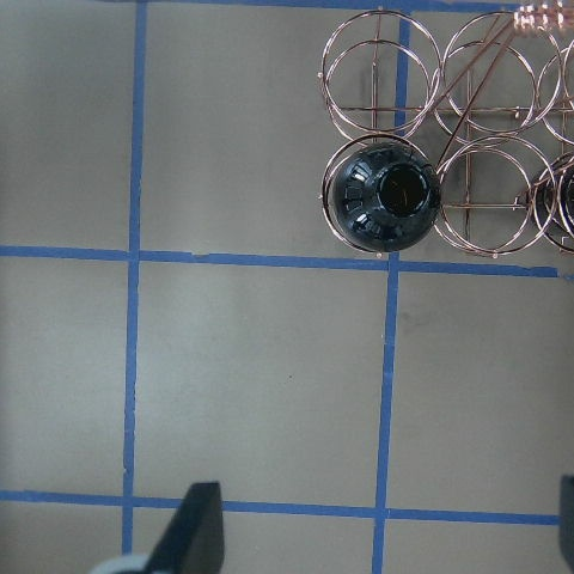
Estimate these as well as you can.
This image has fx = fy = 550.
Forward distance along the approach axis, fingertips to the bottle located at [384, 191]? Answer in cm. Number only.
11.2
